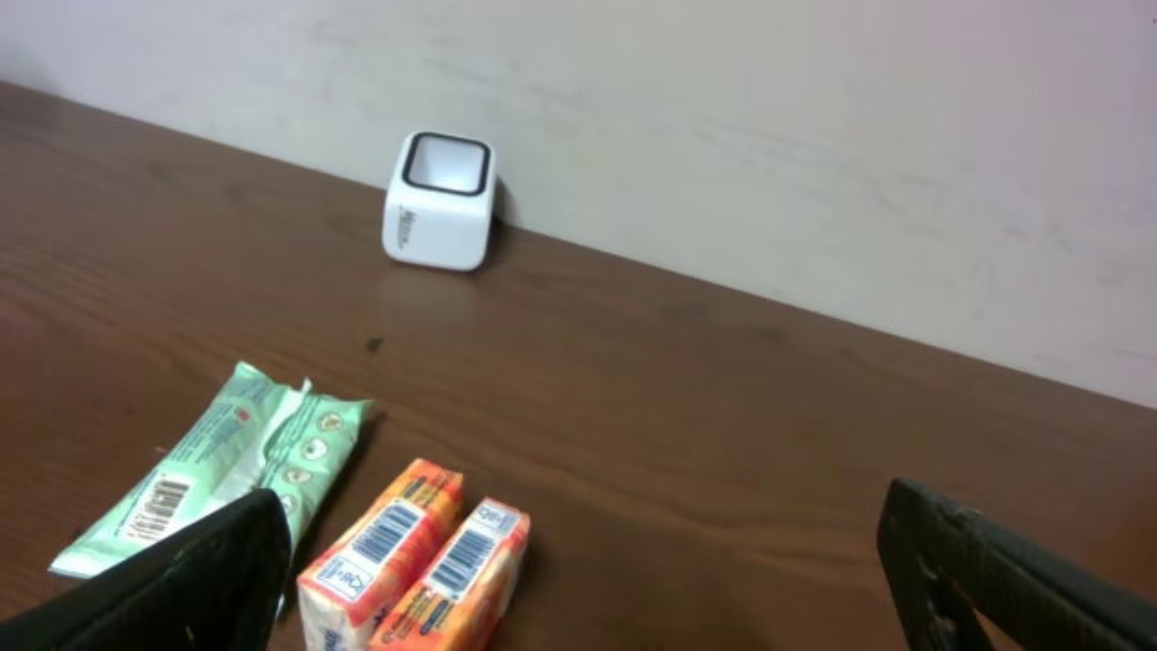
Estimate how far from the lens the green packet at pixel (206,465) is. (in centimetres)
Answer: 25.6cm.
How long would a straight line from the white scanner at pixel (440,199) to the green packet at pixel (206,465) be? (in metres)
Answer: 0.291m.
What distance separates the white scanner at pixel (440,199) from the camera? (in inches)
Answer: 19.3in.
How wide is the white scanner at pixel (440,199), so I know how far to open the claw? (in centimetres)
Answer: 8.6cm.
